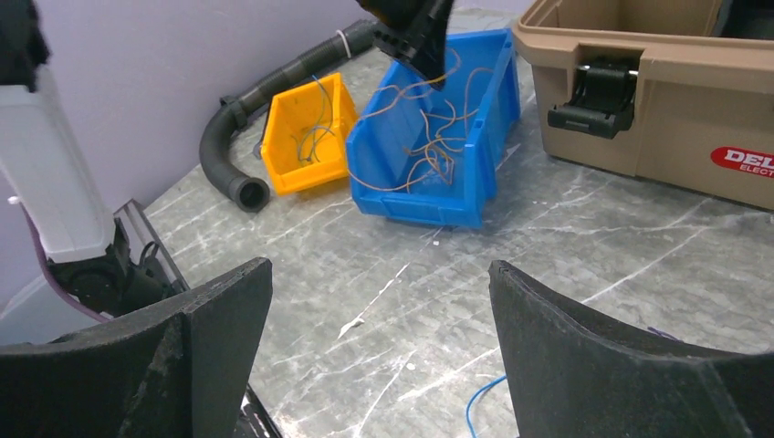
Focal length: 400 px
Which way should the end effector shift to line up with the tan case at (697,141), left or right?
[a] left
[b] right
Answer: [b] right
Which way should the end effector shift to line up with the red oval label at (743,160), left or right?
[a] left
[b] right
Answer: [b] right
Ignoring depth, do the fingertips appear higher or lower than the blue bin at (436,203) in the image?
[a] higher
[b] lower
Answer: [b] lower
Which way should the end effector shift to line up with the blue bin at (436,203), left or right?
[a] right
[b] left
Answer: [a] right
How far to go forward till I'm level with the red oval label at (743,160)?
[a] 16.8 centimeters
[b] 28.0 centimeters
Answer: [a] 16.8 centimeters
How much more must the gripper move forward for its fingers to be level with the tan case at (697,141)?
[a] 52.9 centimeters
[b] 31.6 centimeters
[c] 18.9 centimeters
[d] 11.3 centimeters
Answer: [c] 18.9 centimeters
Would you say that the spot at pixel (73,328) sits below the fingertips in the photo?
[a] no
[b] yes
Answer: [b] yes
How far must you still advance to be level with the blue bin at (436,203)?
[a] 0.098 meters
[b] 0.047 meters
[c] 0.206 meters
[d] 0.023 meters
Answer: [c] 0.206 meters
